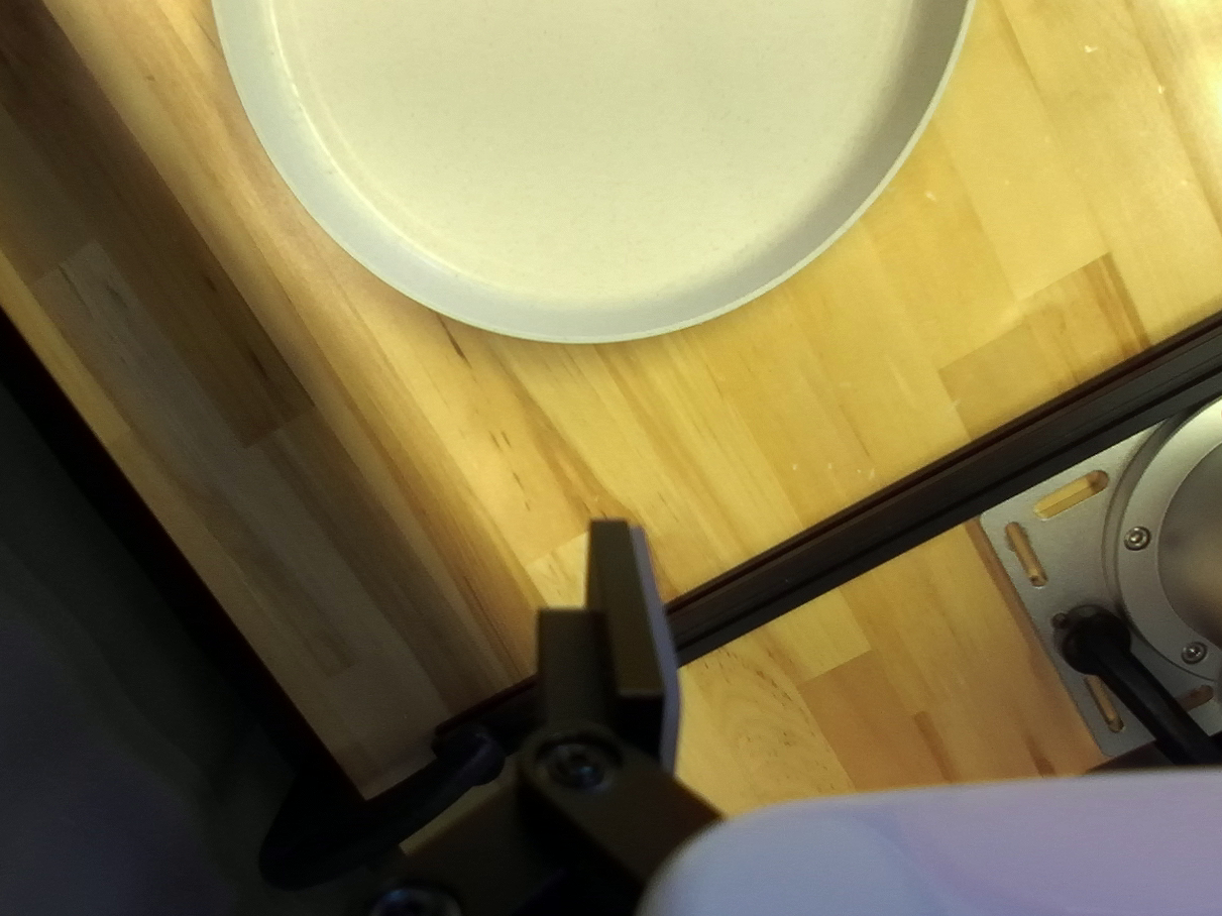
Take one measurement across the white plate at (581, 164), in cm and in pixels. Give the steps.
True size ≈ 21.3 cm
Opposite edges: (279, 170), (893, 170)
Size in pixels = 893 - 279 = 614 px
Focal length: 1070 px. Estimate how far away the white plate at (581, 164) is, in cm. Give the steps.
Distance = focal length × true size / size in pixels = 1070 × 21.3 / 614 = 37.1 cm
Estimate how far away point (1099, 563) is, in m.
0.421
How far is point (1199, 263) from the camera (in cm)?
38.4
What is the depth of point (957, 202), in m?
0.383
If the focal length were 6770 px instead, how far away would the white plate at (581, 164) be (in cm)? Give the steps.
Distance = focal length × true size / size in pixels = 6770 × 21.3 / 614 = 234.9 cm
